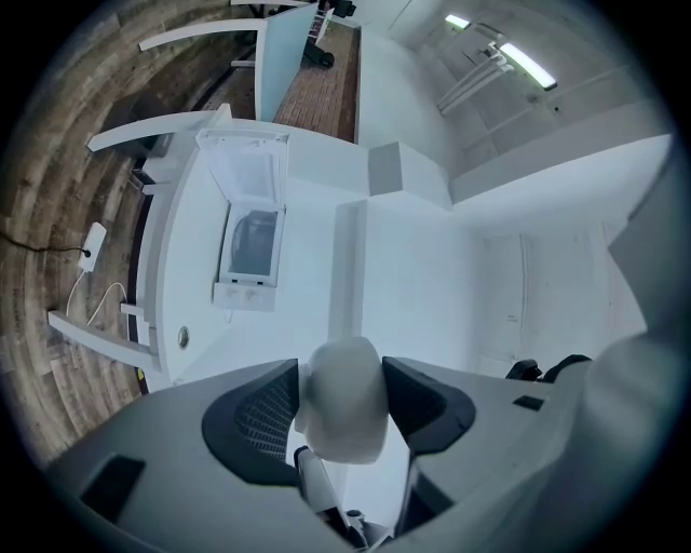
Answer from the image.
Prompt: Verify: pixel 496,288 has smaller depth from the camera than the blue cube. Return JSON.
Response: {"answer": null}

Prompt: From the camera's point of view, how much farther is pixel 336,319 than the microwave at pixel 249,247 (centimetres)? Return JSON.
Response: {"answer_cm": 39.0}

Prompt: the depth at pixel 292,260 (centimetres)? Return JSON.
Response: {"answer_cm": 89.8}

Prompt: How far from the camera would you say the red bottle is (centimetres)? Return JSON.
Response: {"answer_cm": null}

